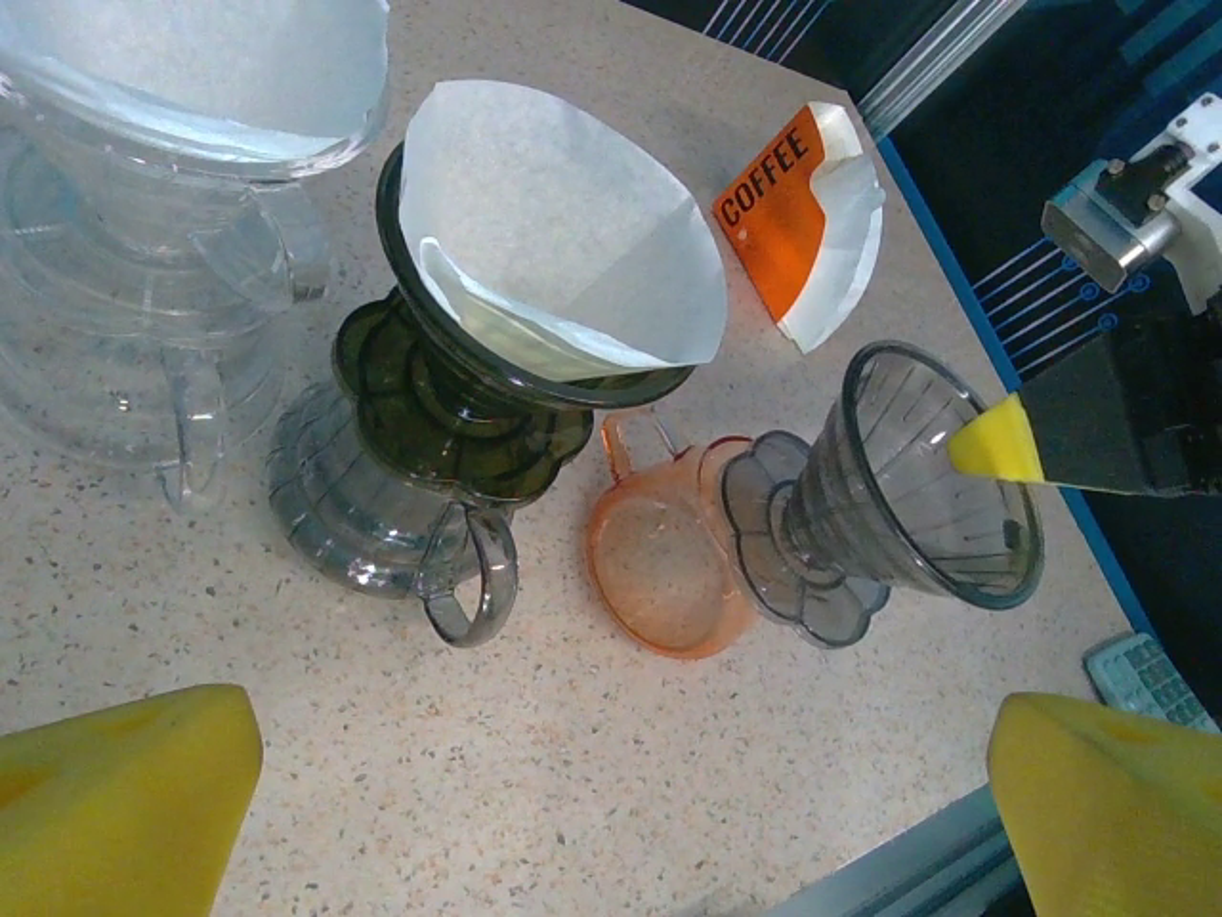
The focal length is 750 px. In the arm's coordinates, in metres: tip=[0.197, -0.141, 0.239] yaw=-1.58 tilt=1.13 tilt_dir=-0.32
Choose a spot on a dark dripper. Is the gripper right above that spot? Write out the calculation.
Dark dripper: at (468, 394)
Spot straight below the gripper: (270, 849)
Offset right in the picture ≈ 0.007 m
Offset up in the picture ≈ 0.119 m
Picture right, in the arm's axes = (cos(yaw), sin(yaw)) = (cos(-1.58), sin(-1.58)) = (-0.009, -1.000)
Picture up, in the arm's axes = (-sin(yaw), cos(yaw)) = (1.000, -0.009)
Move = offset right × picture right + offset up × picture up = 0.007 × (-0.009, -1.000) + 0.119 × (1.000, -0.009) = (0.119, -0.008) m
Goal = tip + move = (0.197, -0.141) + (0.119, -0.008) = (0.316, -0.149) m
Distance to move = √(0.119² + (-0.008)²) = 0.119 m
Lined up (within 0.02 m)? 0.119 ≥ 0.02, so no
